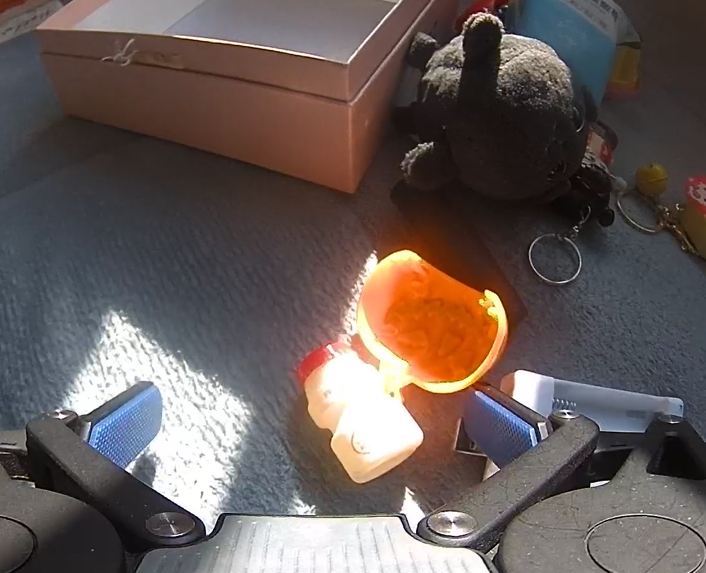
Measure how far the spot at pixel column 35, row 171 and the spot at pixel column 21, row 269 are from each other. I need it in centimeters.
about 7.2 cm
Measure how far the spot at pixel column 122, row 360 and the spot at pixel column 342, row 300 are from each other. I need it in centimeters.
about 8.9 cm
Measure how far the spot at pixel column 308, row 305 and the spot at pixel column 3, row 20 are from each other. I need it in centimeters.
about 50.1 cm
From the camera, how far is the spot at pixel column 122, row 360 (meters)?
about 0.168 m
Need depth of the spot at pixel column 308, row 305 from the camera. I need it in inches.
about 7.3 in
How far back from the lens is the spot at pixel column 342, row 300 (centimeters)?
about 18.8 cm
